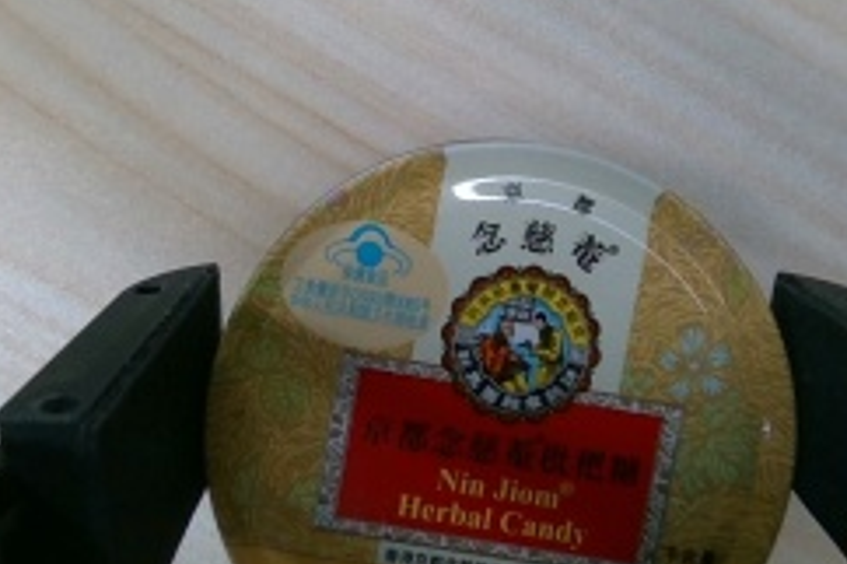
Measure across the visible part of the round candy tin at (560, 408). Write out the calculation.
Physical span ≈ 6.1 cm
Endpoints: (211, 408), (792, 408)
Span in the image = 792 − 211 = 581 px
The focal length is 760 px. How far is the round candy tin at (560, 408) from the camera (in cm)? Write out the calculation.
Distance from the camera = focal length × physical span ÷ span in the image = 760 × 6.1 ÷ 581 = 8.0 cm
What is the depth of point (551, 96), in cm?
12.0
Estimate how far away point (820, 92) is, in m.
0.12
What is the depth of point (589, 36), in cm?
11.9
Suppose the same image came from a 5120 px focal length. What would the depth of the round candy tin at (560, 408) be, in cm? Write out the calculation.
Distance from the camera = focal length × physical span ÷ span in the image = 5120 × 6.1 ÷ 581 = 53.8 cm
